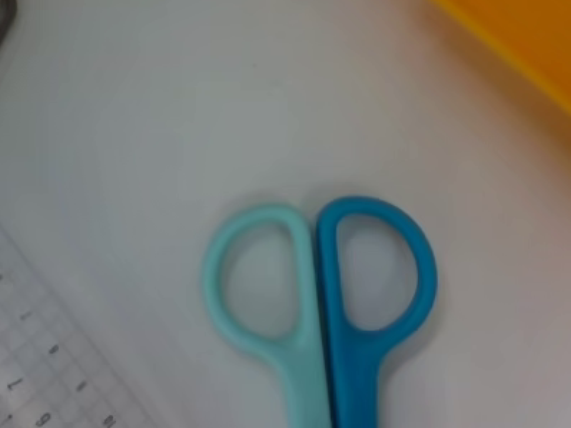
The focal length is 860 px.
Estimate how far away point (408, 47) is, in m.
0.21
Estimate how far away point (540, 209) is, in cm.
20.5
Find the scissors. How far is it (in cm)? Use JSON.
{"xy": [327, 361], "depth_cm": 19.4}
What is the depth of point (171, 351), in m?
0.19
